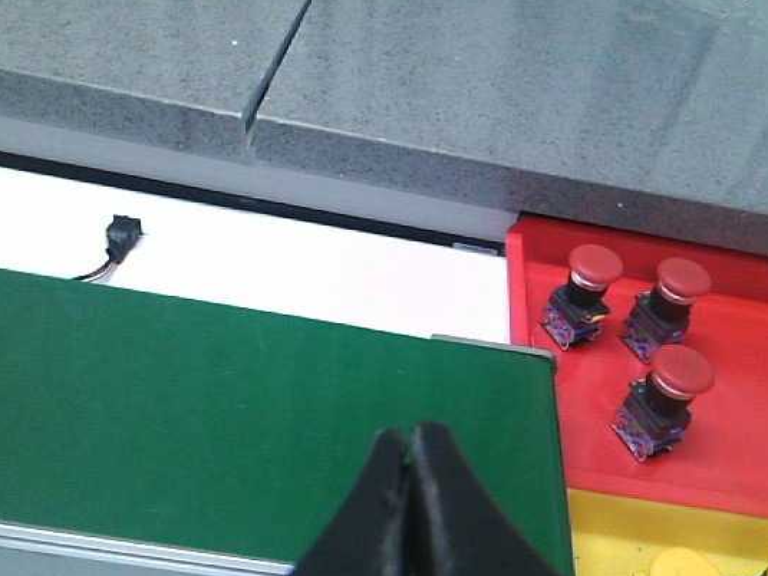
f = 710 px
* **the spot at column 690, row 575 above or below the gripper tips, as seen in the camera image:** below
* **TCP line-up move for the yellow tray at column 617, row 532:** right 12.2 centimetres, then down 21.2 centimetres
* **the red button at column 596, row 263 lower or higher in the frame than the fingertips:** higher
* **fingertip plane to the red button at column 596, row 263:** 36.8 centimetres
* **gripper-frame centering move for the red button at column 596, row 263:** right 12.7 centimetres, then down 8.4 centimetres
